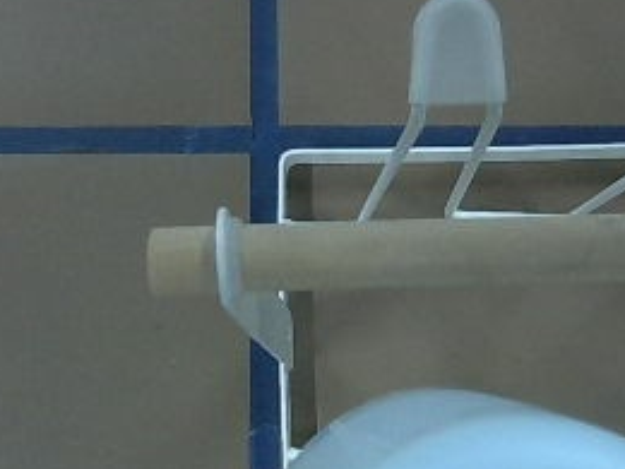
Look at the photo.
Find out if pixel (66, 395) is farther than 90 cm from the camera no
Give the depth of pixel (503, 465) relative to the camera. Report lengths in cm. About 13.1 cm.
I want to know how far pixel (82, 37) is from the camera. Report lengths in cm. The camera is 41.7 cm from pixel (82, 37).
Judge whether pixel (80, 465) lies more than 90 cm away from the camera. no
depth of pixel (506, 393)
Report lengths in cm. Close to 38.1 cm.
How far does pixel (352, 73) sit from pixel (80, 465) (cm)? Looks like 16.7 cm.
